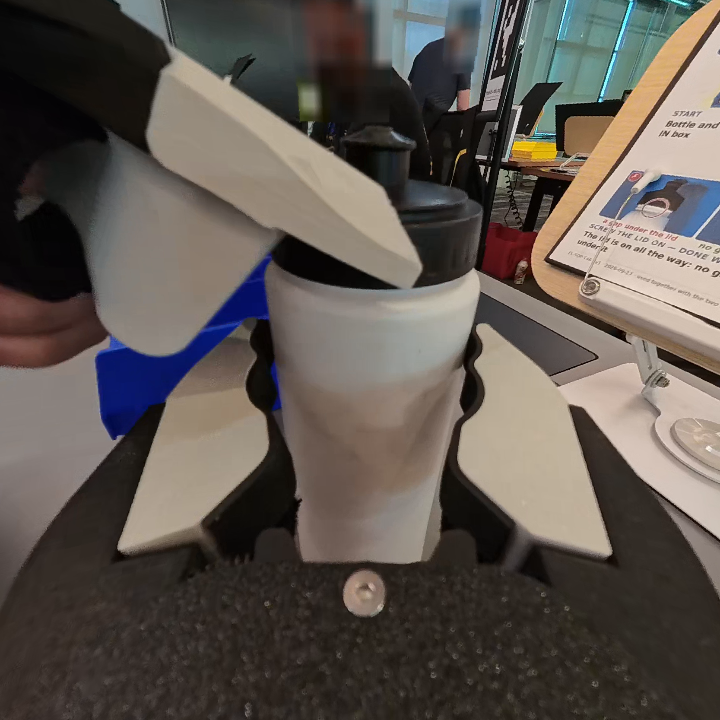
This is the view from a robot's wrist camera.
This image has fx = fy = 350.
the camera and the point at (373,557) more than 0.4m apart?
no

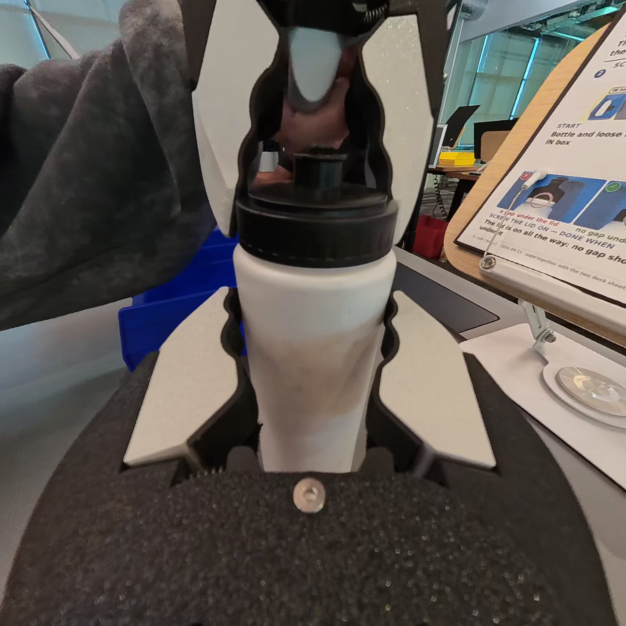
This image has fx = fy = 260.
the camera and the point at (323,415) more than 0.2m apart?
no

